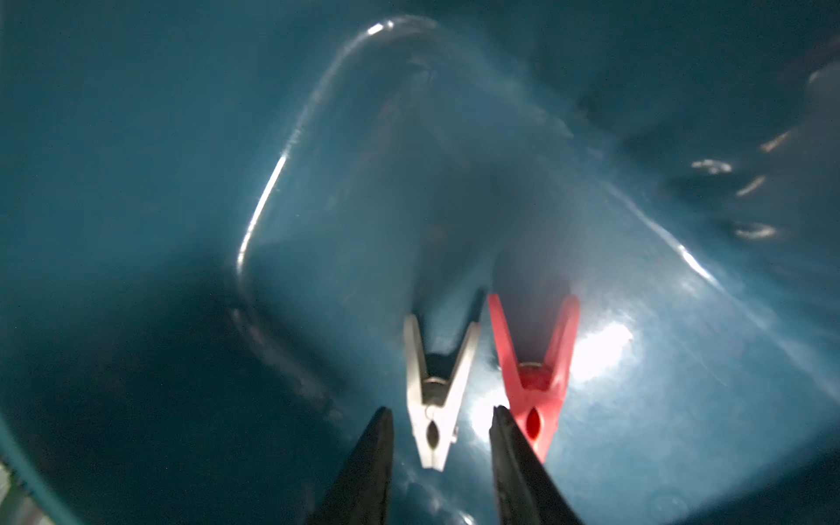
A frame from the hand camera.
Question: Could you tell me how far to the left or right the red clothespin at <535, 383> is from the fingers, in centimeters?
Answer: Right 3.3 centimeters.

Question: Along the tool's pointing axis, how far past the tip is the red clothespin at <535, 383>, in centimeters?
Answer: 0.7 centimeters.

